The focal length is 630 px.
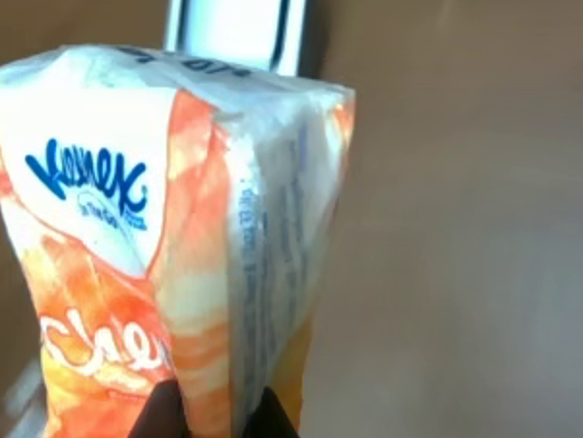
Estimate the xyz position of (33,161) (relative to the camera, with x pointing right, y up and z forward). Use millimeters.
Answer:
(-36, 8, 85)

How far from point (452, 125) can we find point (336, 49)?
3.81 inches

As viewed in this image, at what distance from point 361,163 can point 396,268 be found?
0.235 ft

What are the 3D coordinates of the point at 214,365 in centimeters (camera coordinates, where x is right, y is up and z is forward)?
(-1.0, -1.8, 8.0)

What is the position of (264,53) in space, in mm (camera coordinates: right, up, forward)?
(-17, 98, 369)

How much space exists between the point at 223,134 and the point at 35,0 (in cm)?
52.8

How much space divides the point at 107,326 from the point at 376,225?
0.316 meters

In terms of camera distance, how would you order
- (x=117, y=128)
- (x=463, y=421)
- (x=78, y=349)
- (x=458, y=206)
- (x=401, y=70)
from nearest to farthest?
(x=117, y=128) → (x=78, y=349) → (x=463, y=421) → (x=458, y=206) → (x=401, y=70)

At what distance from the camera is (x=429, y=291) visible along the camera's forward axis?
15.12 inches

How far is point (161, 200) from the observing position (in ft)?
0.251

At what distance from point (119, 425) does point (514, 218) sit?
321mm

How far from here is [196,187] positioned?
0.075 metres

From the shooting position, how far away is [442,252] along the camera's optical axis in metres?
0.387

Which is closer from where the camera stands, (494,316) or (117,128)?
(117,128)

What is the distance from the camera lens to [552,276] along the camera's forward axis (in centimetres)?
37.0

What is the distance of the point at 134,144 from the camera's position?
7.6 cm

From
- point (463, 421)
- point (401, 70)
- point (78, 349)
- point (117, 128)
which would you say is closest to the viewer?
point (117, 128)

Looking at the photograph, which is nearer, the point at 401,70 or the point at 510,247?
the point at 510,247

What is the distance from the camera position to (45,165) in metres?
0.084

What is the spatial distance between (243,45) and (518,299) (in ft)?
0.709

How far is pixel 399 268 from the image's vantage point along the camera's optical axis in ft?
1.284

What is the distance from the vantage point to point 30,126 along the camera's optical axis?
0.082 m

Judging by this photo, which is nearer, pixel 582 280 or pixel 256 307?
pixel 256 307
